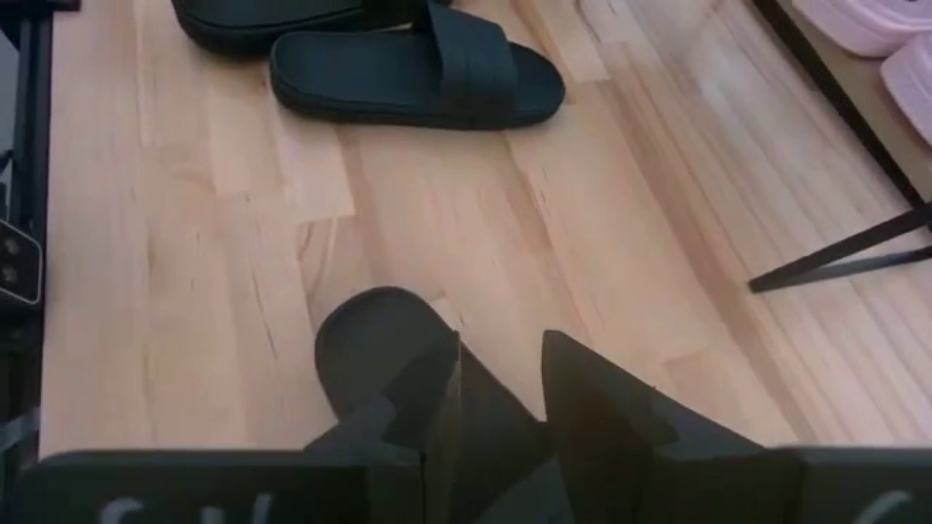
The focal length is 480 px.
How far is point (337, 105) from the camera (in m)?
0.364
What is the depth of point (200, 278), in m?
0.313
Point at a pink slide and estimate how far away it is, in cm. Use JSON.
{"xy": [871, 26], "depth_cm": 28.1}
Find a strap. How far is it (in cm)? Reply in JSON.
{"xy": [476, 64], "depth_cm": 36.2}
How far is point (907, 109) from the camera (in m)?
0.261
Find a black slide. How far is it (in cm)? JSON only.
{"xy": [431, 74], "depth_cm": 38.8}
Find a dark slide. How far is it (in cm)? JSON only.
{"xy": [383, 332], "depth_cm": 28.7}
